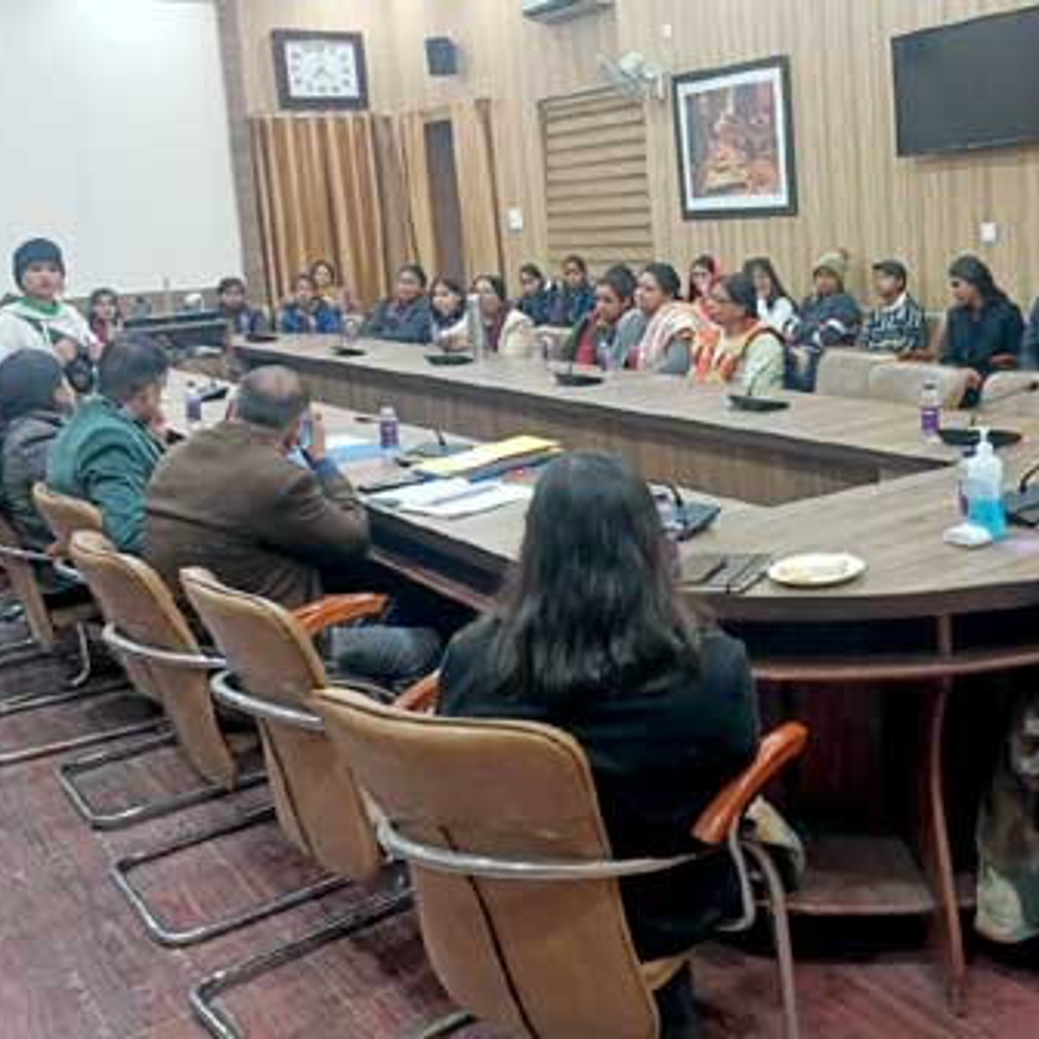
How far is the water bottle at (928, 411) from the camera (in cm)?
405.1
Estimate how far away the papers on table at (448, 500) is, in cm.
349.6
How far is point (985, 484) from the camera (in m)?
2.67
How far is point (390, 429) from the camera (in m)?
4.49
